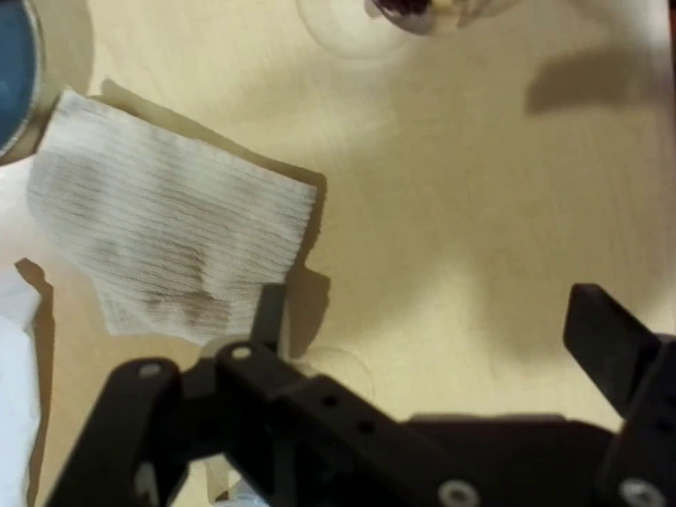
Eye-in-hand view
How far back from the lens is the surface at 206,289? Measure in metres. Looks like 0.377 m.
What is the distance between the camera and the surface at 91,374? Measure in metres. Maybe 0.426 m.
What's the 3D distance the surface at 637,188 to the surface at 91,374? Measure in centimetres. Roughly 47.4 cm in a straight line.
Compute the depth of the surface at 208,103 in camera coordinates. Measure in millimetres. Looks like 366 mm.
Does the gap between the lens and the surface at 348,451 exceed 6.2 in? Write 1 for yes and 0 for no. 0
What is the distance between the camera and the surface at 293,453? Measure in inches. Estimated at 3.8 in.
